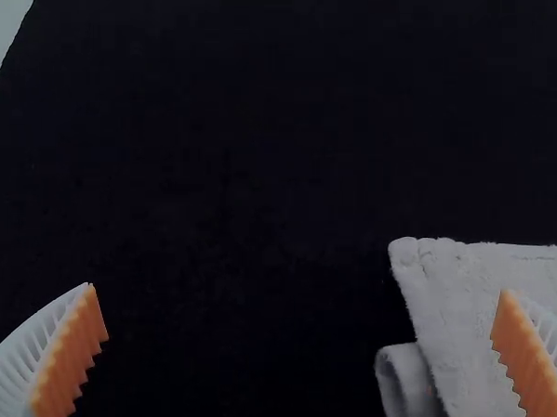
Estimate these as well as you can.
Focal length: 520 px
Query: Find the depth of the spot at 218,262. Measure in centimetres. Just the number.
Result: 21.2
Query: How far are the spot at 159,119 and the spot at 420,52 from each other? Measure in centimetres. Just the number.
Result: 17.5
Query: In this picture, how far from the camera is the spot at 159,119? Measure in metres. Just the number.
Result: 0.260
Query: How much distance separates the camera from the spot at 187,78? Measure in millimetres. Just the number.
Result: 281
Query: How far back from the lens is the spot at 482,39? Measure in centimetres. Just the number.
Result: 33.6
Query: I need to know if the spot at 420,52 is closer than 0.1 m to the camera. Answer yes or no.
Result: No
